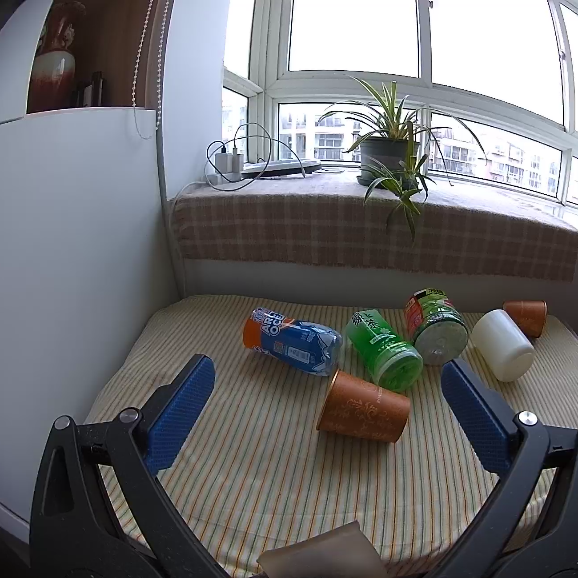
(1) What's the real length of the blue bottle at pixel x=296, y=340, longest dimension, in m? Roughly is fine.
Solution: 0.13 metres.
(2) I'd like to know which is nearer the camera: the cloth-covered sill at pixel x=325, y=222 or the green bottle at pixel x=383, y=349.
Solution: The green bottle.
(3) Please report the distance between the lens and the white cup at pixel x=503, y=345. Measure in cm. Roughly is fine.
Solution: 32 centimetres.
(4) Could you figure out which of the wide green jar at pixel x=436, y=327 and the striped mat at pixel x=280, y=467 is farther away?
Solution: The wide green jar.
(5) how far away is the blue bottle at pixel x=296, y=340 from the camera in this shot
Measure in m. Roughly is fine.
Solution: 0.33 metres.
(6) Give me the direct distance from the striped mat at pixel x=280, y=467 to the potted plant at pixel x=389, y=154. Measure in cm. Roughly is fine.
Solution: 59 centimetres.
